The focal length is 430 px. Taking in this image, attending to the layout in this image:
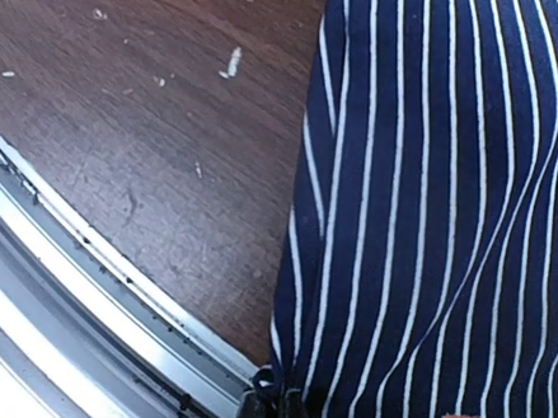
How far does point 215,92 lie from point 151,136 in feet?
0.06

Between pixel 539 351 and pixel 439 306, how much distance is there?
3.0cm

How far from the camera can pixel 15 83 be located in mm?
100

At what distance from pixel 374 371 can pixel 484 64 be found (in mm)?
75

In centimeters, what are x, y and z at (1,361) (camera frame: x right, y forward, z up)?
(-7.8, 10.0, -4.5)

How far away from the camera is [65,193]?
9.9 cm

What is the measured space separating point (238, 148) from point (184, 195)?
0.02 metres

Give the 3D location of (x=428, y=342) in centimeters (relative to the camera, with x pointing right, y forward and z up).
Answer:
(3.4, 9.1, -3.0)

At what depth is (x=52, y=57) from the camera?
9.9cm

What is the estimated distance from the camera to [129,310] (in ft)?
0.33

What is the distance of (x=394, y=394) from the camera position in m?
0.09

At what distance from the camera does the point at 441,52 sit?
91mm

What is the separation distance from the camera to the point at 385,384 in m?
0.09

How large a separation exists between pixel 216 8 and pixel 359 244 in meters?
0.07

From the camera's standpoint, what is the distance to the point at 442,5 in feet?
0.30

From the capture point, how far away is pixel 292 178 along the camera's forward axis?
0.10m

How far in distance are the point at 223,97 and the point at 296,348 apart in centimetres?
6.0

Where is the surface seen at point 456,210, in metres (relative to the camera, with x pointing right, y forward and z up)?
(0.040, 0.091, -0.001)
